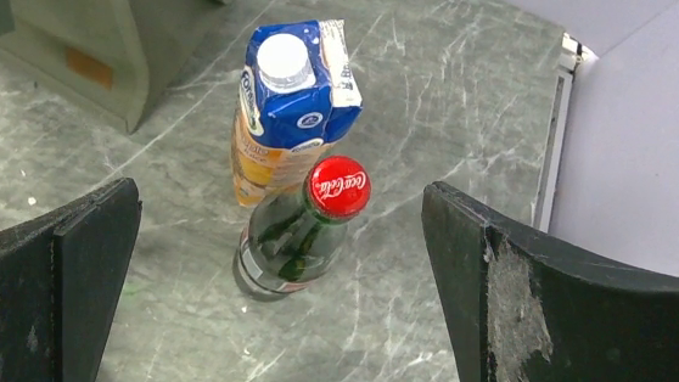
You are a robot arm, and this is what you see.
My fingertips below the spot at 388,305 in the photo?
No.

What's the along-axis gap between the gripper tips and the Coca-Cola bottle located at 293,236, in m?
0.038 meters more.

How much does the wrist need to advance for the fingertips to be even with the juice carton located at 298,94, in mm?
Still 108 millimeters.

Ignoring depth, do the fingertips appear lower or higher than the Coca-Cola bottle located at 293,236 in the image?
In the image, the fingertips appear higher than the Coca-Cola bottle located at 293,236.

